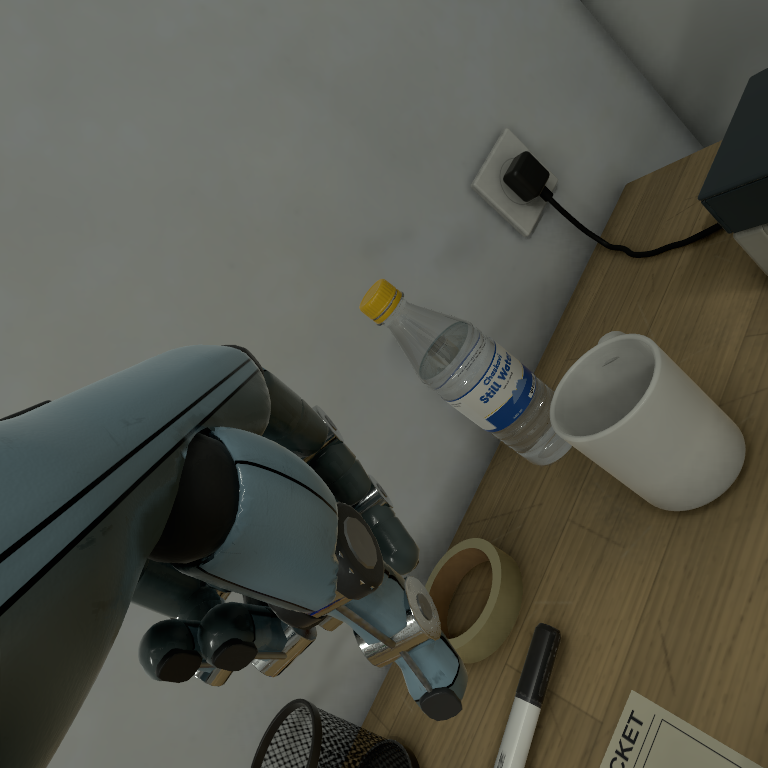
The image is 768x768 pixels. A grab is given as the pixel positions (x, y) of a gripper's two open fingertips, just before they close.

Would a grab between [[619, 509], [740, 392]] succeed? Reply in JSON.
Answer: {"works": false, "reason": "slips"}

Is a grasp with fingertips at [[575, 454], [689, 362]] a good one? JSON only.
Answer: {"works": true}

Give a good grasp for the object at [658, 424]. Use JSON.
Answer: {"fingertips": [[580, 461], [684, 359]]}

